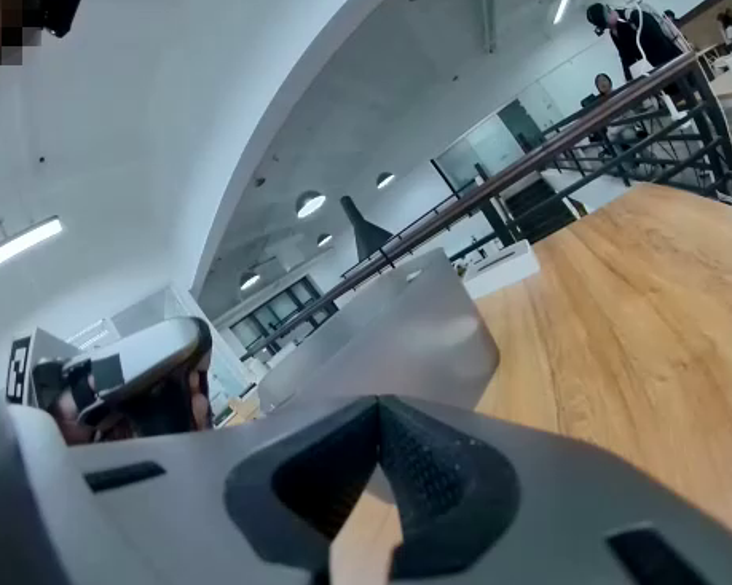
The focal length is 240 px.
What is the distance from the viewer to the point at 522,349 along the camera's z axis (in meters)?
0.377

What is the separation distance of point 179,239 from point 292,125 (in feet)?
7.650

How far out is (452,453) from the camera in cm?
6.1

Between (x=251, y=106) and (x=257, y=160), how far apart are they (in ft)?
1.376

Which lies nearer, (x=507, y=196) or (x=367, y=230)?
(x=367, y=230)

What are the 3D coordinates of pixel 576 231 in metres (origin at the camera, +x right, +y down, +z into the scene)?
(0.596, -0.165, 0.528)

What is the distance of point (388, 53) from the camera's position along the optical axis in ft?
8.546

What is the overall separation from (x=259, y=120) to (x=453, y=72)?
4.530 meters

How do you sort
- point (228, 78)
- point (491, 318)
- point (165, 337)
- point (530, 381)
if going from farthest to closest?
1. point (228, 78)
2. point (491, 318)
3. point (530, 381)
4. point (165, 337)

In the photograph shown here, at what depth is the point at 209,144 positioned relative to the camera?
5.107 ft

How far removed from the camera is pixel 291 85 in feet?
3.587

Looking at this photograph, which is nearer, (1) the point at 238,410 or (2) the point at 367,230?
(2) the point at 367,230

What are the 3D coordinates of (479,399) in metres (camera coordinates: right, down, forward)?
(0.184, 0.178, 0.356)

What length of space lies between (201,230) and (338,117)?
2970 millimetres

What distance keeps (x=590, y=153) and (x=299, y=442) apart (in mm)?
4469

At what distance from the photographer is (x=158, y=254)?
2675 mm

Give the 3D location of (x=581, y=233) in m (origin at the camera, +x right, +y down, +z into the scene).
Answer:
(0.589, -0.154, 0.504)

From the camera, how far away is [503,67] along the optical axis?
10.878ft

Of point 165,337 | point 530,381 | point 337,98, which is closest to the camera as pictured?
point 165,337

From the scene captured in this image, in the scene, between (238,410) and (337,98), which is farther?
(337,98)

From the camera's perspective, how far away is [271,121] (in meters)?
1.302

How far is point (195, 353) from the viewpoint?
122mm

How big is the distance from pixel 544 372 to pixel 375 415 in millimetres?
342
